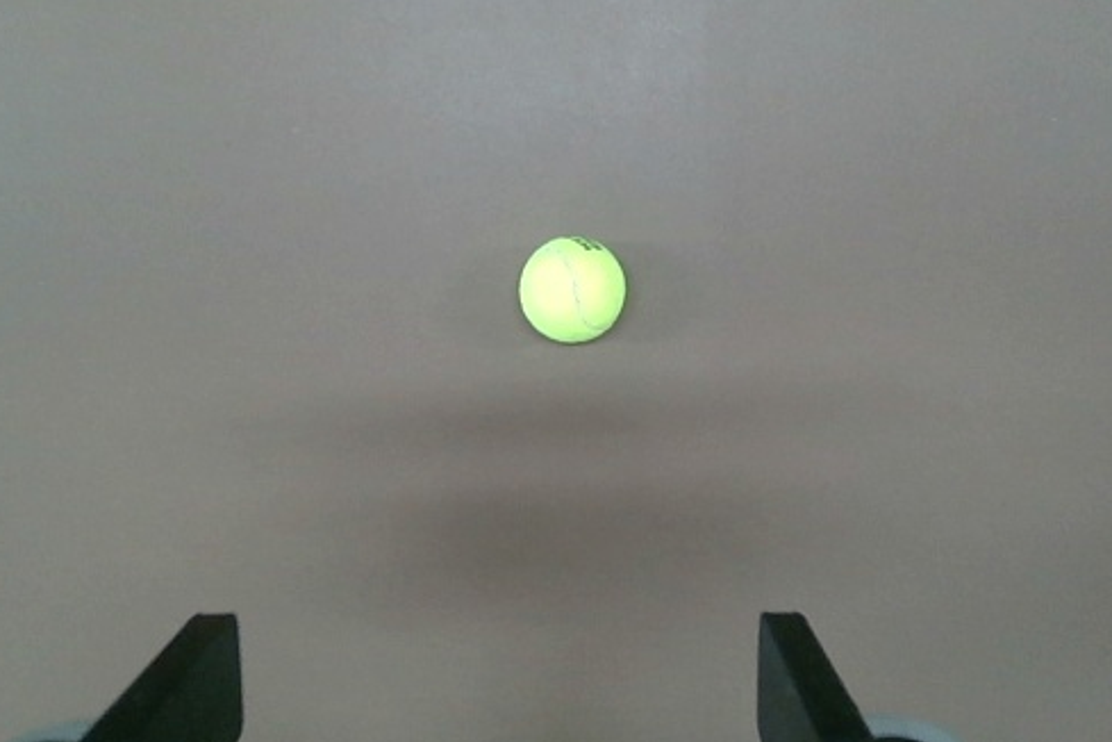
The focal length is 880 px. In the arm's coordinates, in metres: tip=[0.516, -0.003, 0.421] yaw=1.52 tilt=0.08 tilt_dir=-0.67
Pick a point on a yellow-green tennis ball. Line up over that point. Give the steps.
Yellow-green tennis ball: pixel (574, 283)
Going straight down, the gripper lands at: (568, 305)
Offset right in the picture ≈ 0.003 m
Offset up in the picture ≈ 0.014 m
Picture right, in the arm's axes = (cos(yaw), sin(yaw)) = (cos(1.52), sin(1.52)) = (0.051, 0.999)
Picture up, in the arm's axes = (-sin(yaw), cos(yaw)) = (-0.999, 0.051)
Move = offset right × picture right + offset up × picture up = 0.003 × (0.051, 0.999) + 0.014 × (-0.999, 0.051) = (-0.014, 0.004) m
Target = tip + move = (0.516, -0.003) + (-0.014, 0.004) = (0.502, 0.001) m
Distance to move = √((-0.014)² + 0.004²) = 0.015 m
Lined up before moving (within 0.02 m)? 0.015 < 0.02, so yes
